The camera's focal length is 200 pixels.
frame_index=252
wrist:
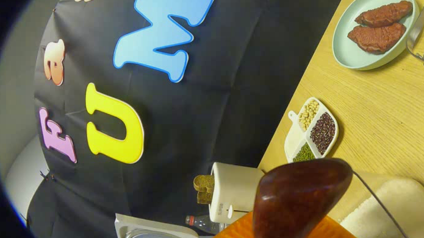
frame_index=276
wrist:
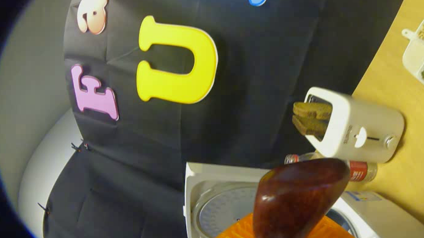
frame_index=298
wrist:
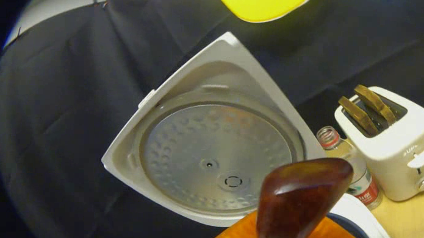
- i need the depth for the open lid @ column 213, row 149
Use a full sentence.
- The open lid @ column 213, row 149 lies at roughly 219mm from the camera.
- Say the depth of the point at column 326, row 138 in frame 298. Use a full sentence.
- Seen from the camera, the point at column 326, row 138 in frame 298 lies at a depth of 237mm.
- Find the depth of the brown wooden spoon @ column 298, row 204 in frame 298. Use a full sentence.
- Measured from the camera, the brown wooden spoon @ column 298, row 204 in frame 298 is 58mm away.
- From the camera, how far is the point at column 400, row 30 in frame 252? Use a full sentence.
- Measured from the camera, the point at column 400, row 30 in frame 252 is 153mm away.
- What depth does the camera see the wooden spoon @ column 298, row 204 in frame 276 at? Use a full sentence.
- The estimated depth of the wooden spoon @ column 298, row 204 in frame 276 from the camera is 58mm.
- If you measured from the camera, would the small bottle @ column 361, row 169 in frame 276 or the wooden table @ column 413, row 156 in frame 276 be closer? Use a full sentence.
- In the depth comparison of the small bottle @ column 361, row 169 in frame 276 and the wooden table @ column 413, row 156 in frame 276, the closer one is the wooden table.
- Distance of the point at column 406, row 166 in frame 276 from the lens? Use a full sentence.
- The scene depth at the point at column 406, row 166 in frame 276 is 226mm.
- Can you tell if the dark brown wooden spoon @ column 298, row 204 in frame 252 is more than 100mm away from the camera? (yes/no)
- no
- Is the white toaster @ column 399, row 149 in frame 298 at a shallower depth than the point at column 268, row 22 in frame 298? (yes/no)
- yes
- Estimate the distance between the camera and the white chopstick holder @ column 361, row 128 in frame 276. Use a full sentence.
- The white chopstick holder @ column 361, row 128 in frame 276 has a depth from the camera of 248mm.
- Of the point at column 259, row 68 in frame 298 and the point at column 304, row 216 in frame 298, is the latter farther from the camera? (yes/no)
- no
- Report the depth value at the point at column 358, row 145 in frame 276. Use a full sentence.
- The z-distance from the camera to the point at column 358, row 145 in frame 276 is 252mm.
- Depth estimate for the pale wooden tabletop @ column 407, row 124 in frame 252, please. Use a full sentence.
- The distance between the camera and the pale wooden tabletop @ column 407, row 124 in frame 252 comes out to 146mm.
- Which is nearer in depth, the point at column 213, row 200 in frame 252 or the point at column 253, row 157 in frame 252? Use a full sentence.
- Depth-wise, of the point at column 213, row 200 in frame 252 and the point at column 253, row 157 in frame 252, the nearer is the point at column 213, row 200 in frame 252.
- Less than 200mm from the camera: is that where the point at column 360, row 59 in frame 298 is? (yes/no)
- no
